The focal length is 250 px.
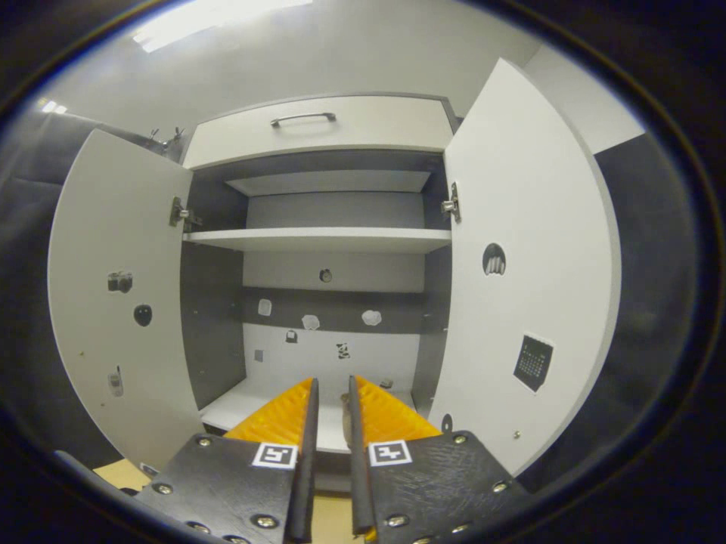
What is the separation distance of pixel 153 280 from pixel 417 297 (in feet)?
1.950

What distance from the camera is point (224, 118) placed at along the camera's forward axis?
345 millimetres

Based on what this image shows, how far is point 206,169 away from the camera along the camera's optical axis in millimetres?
364

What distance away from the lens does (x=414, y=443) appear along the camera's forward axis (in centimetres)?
6.4

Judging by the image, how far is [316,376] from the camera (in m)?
0.626

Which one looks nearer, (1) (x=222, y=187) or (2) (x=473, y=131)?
(2) (x=473, y=131)

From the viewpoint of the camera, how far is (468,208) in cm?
27.6

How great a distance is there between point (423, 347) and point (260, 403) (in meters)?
0.440

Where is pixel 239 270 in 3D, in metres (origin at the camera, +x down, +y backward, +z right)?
(-0.005, -0.608, -0.339)

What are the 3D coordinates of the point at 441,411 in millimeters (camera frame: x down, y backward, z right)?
(235, -300, 126)

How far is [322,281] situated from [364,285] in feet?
0.365

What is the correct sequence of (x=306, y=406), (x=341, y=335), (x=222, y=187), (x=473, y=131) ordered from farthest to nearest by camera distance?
1. (x=341, y=335)
2. (x=222, y=187)
3. (x=473, y=131)
4. (x=306, y=406)

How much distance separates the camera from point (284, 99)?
1.130 ft

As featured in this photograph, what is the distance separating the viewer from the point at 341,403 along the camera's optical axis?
55.6 centimetres

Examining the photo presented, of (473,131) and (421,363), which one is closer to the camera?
(473,131)

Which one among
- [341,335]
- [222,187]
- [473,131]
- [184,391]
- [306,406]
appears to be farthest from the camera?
[341,335]

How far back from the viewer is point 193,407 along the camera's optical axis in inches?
13.34

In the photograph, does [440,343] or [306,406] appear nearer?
[306,406]

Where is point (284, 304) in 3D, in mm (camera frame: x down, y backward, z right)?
(100, -635, -213)

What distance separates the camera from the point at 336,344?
629 millimetres

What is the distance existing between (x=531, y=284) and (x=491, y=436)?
0.518 ft

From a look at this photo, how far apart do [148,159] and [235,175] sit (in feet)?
0.681

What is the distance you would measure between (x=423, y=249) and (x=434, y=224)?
0.068 metres
